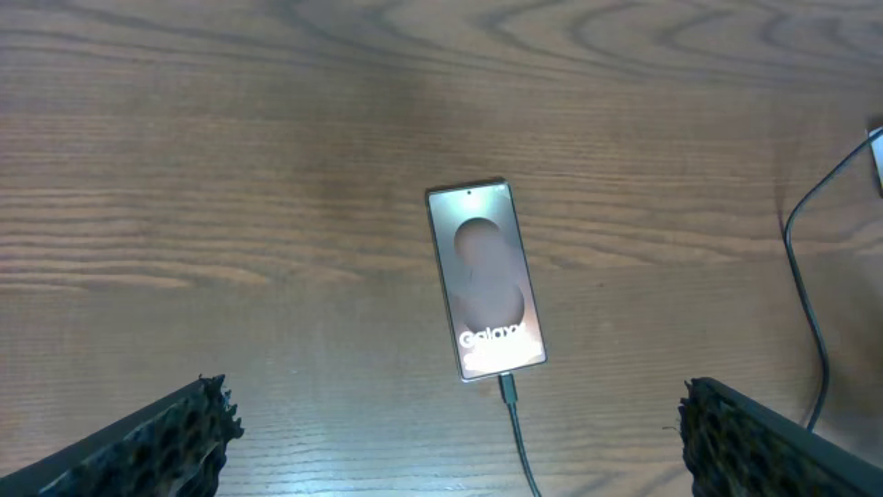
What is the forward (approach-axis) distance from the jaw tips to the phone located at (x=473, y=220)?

Around 0.29 m to go.

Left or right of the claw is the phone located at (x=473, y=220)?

Right for the phone located at (x=473, y=220).

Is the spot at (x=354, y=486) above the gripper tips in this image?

No.

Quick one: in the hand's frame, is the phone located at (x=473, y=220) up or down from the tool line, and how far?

Move the gripper 0.08 m down.

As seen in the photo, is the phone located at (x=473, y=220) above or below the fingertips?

The phone located at (x=473, y=220) appears above the fingertips in the photo.

